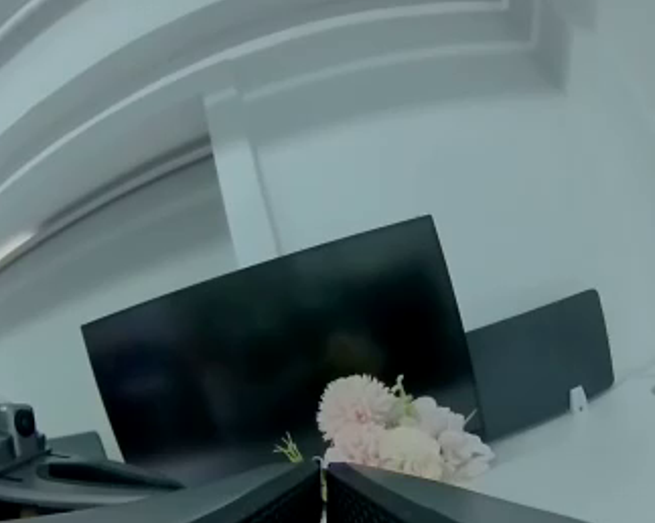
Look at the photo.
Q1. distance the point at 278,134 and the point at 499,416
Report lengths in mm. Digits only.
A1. 802

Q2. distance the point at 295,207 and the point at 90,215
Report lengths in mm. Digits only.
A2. 817

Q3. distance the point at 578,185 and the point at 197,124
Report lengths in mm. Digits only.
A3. 1073

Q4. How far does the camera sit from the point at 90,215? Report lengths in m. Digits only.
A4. 0.944

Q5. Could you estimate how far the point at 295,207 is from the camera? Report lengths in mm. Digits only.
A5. 688

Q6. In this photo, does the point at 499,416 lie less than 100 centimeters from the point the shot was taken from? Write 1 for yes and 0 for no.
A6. 1

